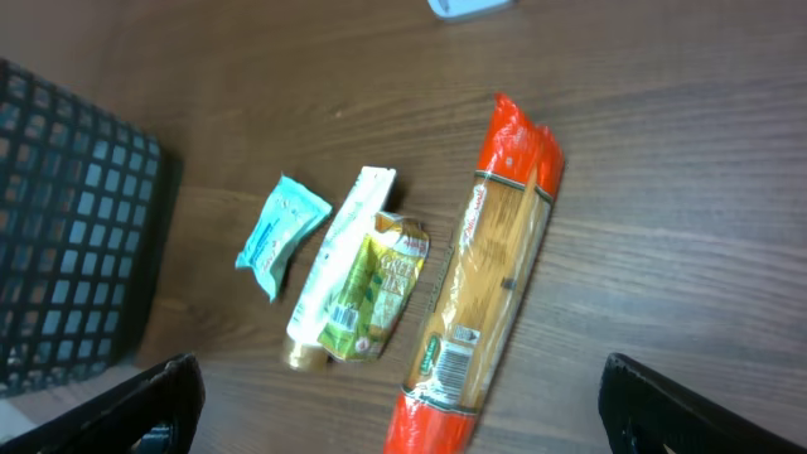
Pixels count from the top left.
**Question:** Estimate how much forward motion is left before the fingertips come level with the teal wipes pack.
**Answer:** 0.347 meters.

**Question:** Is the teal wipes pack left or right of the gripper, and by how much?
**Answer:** 0.118 meters left.

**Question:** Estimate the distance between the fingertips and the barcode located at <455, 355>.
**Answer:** 0.228 meters.

